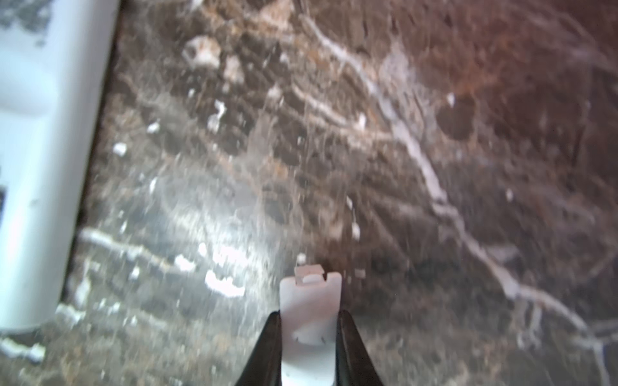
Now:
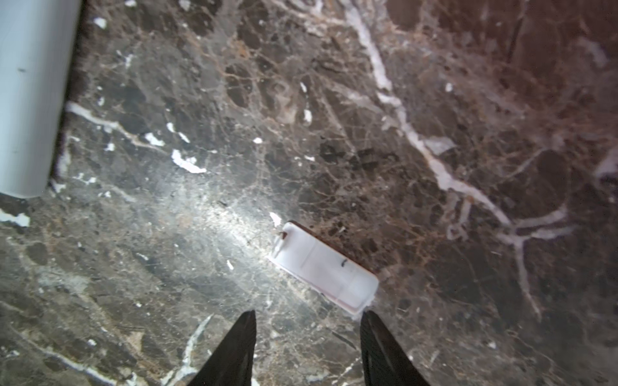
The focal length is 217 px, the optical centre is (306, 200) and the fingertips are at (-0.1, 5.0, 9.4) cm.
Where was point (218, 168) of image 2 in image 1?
[258, 286]
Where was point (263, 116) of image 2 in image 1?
[306, 232]
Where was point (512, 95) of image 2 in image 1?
[580, 198]
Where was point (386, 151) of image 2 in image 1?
[445, 261]
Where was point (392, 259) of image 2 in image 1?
[458, 369]
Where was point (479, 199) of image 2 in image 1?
[551, 303]
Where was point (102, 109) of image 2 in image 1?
[125, 234]
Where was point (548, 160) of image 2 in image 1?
out of view
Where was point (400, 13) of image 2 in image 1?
[451, 124]
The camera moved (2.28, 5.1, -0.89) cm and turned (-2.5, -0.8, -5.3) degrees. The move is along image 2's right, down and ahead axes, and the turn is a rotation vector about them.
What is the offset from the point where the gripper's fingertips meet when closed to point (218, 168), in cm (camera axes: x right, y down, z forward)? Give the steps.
In image 1: (258, 286)
Lens distortion: small
Corrected for the turn = (258, 286) rotated by (2.5, 0.8, 5.3) degrees = (255, 270)
Parallax in y = 270 − 168 = 102 px
Pixels from centre = 270 − 200 = 70 px
Depth = (focal length × move down − pixels from centre × move ahead) / parallax = (217 × 5.1 − 70 × (-0.89)) / 102 = (1106.7 − (-62.3)) / 102 = 1169 / 102 = 11.5 cm
Right of the camera = (x − centre x) × depth / focal length = (218 − 306) × 11.5 / 217 = -4.7 cm
Down from the camera = (y − centre y) × depth / focal length = (168 − 200) × 11.5 / 217 = -1.7 cm
Offset = (right, down, depth) − fingertips = (-4.7, -1.7, 11.5) − (-0.1, 5.0, 9.4) = (-4.6, -6.7, 2.1) cm
Between the fingers? no
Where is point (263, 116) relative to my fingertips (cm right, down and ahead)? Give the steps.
In image 1: (306, 232)
Lens distortion: small
Corrected for the turn = (306, 232) rotated by (2.5, 0.8, 5.3) degrees = (307, 222)
Parallax in y = 222 − 116 = 106 px
Pixels from centre = 222 − 200 = 22 px
Depth = (focal length × move down − pixels from centre × move ahead) / parallax = (217 × 5.1 − 22 × (-0.89)) / 106 = (1106.7 − (-19.58)) / 106 = 1126.28 / 106 = 10.6 cm
Right of the camera ≈ -2.1 cm
Down from the camera ≈ -3.9 cm
Offset = (right, down, depth) − fingertips = (-2.1, -3.9, 10.6) − (-0.1, 5.0, 9.4) = (-2.0, -8.9, 1.2) cm
Between the fingers? no
